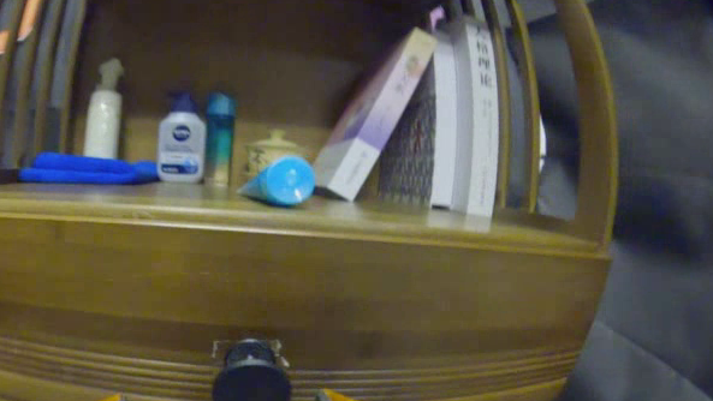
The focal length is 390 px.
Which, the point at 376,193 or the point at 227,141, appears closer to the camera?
the point at 227,141

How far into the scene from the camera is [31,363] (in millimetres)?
143

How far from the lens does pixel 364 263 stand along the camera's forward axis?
0.649 feet

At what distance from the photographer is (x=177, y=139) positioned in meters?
0.429

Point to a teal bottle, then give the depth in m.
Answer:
(221, 129), 0.462 m

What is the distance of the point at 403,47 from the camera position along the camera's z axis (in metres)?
0.393

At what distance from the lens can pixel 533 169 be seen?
1.181ft

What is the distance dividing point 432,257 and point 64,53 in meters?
0.528

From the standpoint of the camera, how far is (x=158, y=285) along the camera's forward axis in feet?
0.550

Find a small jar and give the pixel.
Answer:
(273, 149)

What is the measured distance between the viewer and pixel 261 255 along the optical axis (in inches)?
7.15

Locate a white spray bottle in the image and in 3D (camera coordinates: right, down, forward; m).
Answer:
(102, 113), at (-0.301, -0.138, 0.397)

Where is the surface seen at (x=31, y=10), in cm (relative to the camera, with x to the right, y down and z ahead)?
(-33.7, -28.7, 27.9)

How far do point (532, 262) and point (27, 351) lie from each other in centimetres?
31.8

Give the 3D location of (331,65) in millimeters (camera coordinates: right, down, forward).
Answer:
(-22, -224, 533)

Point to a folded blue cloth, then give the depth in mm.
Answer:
[84, 167], 317 mm

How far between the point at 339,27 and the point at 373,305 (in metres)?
0.494

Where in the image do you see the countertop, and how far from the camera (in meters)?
(17, 201), 0.150 meters

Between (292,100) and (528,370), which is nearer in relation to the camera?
(528,370)

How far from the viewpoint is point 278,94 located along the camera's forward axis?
0.510 metres

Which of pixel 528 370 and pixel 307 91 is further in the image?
pixel 307 91

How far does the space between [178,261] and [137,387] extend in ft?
0.300
